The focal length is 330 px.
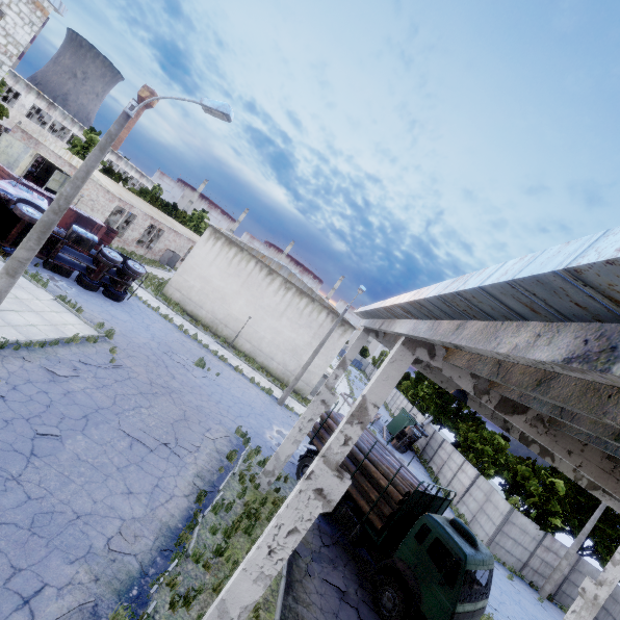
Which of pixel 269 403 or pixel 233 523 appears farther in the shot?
pixel 269 403

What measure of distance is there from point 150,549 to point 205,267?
82.1ft

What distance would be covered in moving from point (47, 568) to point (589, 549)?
35893 mm

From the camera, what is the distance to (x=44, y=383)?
11246mm

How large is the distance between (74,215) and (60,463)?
20.6 metres

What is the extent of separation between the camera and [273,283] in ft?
99.5

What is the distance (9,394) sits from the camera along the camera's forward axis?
32.6ft

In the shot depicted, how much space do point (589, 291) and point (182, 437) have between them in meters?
14.4

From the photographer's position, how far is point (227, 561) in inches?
372

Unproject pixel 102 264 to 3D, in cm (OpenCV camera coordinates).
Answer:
(-1285, -283, 2087)

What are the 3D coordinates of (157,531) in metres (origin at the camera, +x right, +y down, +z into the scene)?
(-4.00, 5.80, 8.94)

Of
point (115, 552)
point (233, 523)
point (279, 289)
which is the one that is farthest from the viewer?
point (279, 289)

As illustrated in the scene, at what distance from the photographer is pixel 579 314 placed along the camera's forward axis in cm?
184

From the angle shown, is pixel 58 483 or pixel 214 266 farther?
pixel 214 266

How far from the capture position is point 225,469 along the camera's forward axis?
13.3 metres

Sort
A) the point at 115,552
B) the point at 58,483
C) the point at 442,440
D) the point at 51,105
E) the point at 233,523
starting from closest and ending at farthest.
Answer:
the point at 115,552 → the point at 58,483 → the point at 233,523 → the point at 442,440 → the point at 51,105

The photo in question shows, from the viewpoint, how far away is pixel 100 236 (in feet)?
82.9

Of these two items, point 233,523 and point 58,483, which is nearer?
point 58,483

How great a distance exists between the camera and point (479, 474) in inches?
1184

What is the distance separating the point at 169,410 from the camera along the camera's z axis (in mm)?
14548

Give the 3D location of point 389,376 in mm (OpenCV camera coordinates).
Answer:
(1540, 1269, 6428)

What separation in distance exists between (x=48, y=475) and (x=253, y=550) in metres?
5.72

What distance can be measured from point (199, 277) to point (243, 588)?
27121 millimetres
